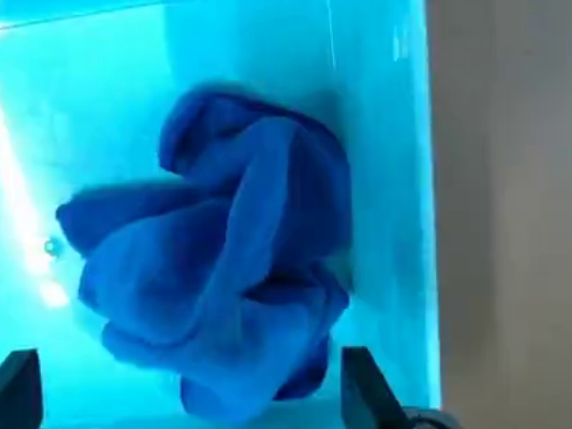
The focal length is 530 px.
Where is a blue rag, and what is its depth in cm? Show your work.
Location: (209, 281)
Opposite edges: (119, 359), (344, 158)
Apparent size = √((344 - 119)² + (359 - 158)²) = 302 px
Actual size ≈ 13.0 cm
Depth = focal length × actual size / apparent size = 530 × 13.0 / 302 = 22.8 cm
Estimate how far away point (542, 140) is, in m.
0.248
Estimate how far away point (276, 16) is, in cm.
23.4
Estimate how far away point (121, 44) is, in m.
0.240
